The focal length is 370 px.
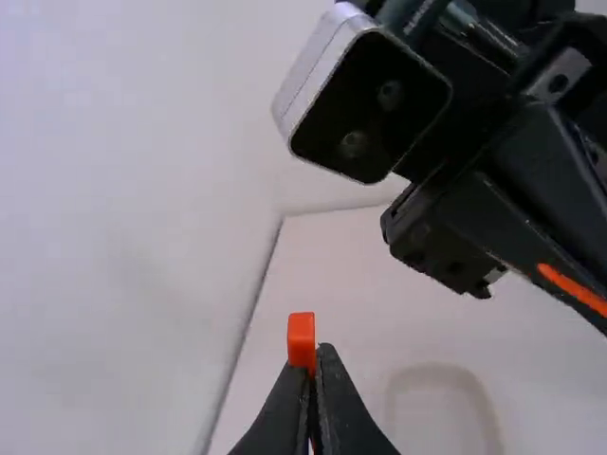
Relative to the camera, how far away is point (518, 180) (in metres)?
0.108

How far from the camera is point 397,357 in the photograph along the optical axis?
23.18 inches

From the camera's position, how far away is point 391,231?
15.0 cm

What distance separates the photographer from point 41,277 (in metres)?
0.340

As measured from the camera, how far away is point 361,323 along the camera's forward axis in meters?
0.664

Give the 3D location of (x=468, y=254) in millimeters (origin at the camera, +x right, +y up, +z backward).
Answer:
(63, -9, -149)

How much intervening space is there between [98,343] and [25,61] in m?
0.291

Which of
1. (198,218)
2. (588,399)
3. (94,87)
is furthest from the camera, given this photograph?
(198,218)

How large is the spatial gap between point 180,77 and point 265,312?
45.7 cm

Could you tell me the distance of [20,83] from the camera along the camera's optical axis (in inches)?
13.67

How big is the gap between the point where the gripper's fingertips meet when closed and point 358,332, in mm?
577

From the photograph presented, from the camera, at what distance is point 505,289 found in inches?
25.86

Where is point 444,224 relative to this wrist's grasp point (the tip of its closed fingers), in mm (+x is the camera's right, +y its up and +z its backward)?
(45, 37, -32)

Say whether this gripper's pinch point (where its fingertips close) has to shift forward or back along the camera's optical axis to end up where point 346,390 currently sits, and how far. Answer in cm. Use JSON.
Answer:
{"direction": "back", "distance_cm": 2.5}

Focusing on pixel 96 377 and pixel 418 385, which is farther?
pixel 418 385

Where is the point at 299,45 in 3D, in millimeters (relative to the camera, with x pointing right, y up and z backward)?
(-27, 401, -794)

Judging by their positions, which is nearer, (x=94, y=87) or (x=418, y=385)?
(x=94, y=87)

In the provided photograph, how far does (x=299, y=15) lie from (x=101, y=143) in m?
0.526

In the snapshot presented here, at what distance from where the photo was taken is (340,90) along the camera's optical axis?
10.4 centimetres

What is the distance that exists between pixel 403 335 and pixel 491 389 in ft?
0.505

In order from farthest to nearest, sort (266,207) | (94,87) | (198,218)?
(266,207) > (198,218) > (94,87)

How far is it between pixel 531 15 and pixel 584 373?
20.55 inches

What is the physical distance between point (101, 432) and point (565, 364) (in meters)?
0.596

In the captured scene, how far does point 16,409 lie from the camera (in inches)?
11.98

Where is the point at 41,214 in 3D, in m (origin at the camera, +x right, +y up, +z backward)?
(-0.258, 0.016, -0.349)

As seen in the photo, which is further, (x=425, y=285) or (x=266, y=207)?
(x=266, y=207)

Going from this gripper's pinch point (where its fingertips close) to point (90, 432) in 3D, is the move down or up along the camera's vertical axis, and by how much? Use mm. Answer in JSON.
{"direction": "down", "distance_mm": 168}
